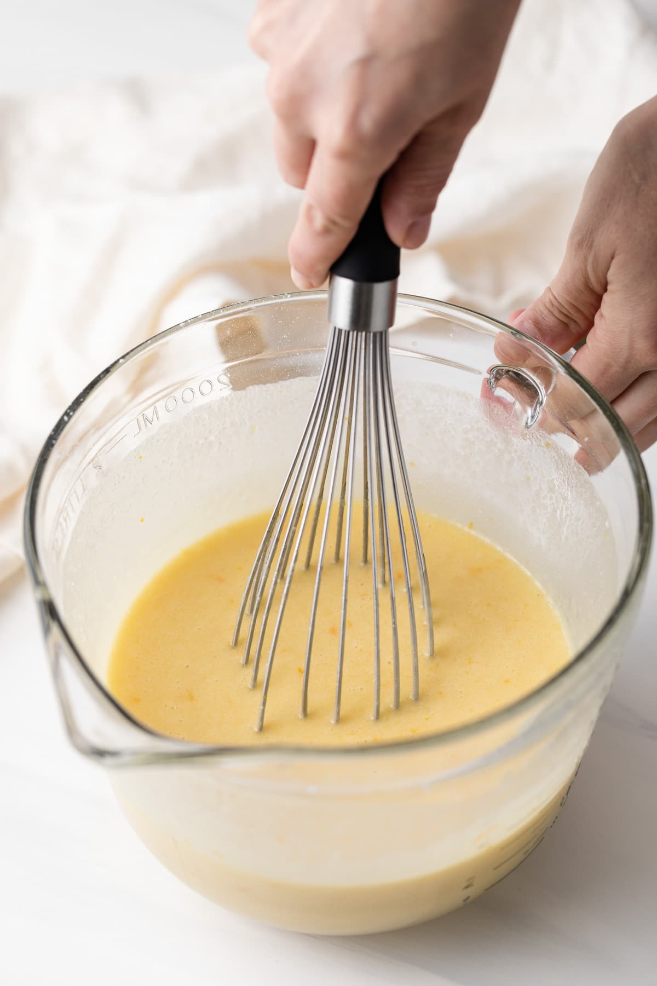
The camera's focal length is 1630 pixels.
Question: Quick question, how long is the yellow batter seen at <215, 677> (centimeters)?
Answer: Looks like 16.1 centimeters.

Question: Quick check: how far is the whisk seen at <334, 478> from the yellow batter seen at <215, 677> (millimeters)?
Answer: Somewhere around 90 millimeters.

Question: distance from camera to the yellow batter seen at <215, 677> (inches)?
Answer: It's 22.4 inches away.

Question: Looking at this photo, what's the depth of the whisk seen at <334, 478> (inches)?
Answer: That's 20.8 inches.

